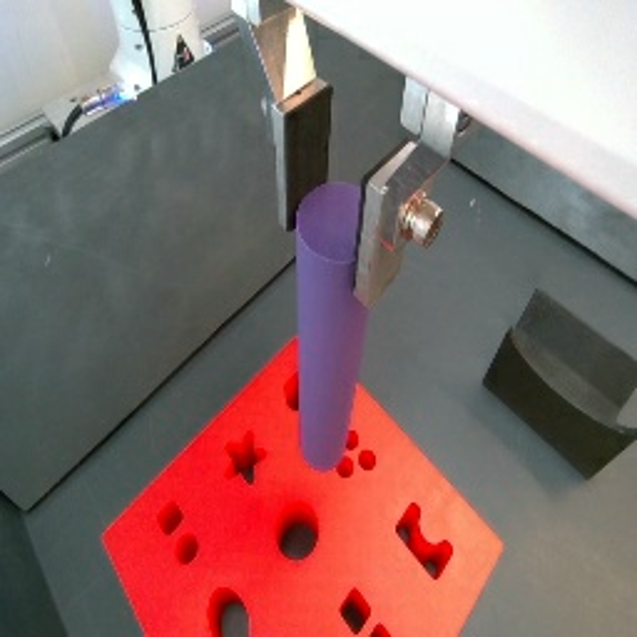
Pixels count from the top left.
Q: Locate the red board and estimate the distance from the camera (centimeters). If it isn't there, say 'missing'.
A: (187, 511), 32.0cm
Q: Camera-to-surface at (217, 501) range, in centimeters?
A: 32.4cm
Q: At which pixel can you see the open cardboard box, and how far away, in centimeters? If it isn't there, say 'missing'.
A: missing
